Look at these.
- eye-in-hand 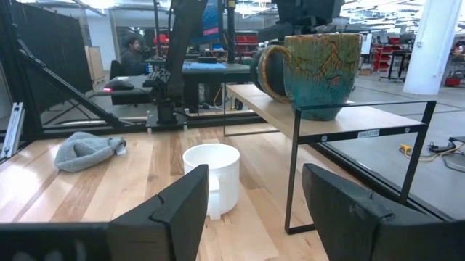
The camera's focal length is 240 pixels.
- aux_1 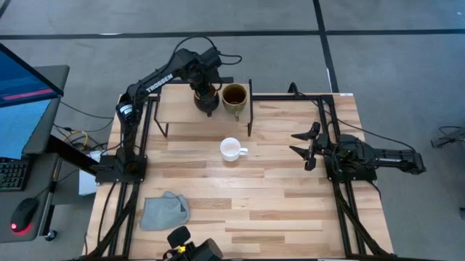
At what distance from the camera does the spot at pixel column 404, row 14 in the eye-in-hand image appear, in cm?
441.3 cm
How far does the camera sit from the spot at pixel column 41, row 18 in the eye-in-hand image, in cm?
314.6 cm
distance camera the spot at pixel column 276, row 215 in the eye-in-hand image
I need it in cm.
37.0 cm
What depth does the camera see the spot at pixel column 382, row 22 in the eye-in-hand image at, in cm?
452.0 cm
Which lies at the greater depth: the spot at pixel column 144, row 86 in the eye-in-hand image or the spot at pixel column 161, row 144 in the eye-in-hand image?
The spot at pixel column 144, row 86 in the eye-in-hand image
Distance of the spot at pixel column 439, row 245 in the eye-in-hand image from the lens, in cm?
4.2 cm
